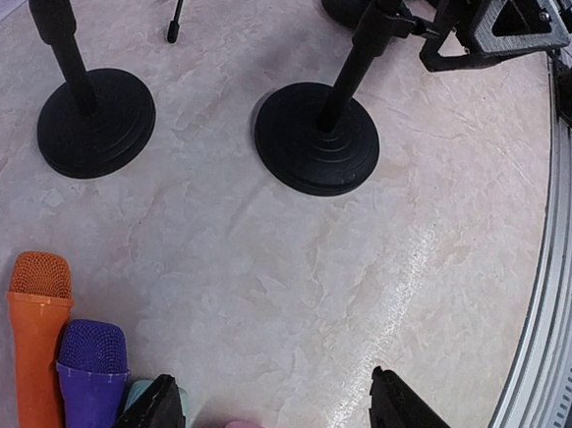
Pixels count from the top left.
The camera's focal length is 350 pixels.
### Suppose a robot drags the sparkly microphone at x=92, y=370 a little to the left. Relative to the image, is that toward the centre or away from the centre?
Away from the centre.

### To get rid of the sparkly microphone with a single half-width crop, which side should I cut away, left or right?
Left.

